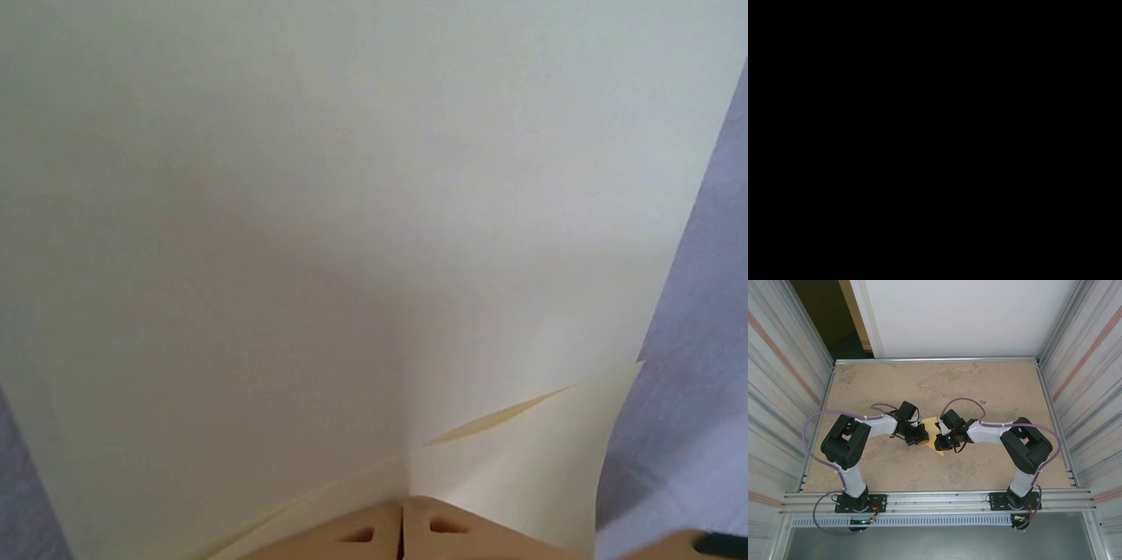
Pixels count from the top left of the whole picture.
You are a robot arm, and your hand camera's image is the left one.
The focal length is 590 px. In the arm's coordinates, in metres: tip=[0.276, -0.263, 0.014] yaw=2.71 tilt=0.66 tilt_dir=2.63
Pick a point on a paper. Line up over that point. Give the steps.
Paper: pixel (354, 210)
Where the gripper would land: (395, 523)
Gap right in the picture ≈ -0.007 m
Gap up in the picture ≈ 0.054 m
Picture right, in the arm's axes = (cos(yaw), sin(yaw)) = (cos(2.71), sin(2.71)) = (-0.908, 0.418)
Picture up, in the arm's axes = (-sin(yaw), cos(yaw)) = (-0.418, -0.908)
Move = gap right · picture right + gap up · picture up = -0.007 · (-0.908, 0.418) + 0.054 · (-0.418, -0.908) = (-0.016, -0.052) m
New position = tip + move = (0.276, -0.263) + (-0.016, -0.052) = (0.260, -0.315) m
Distance to move = √((-0.016)² + (-0.052)²) = 0.054 m
Already lined up (within 0.02 m)? 0.054 ≥ 0.02, so no
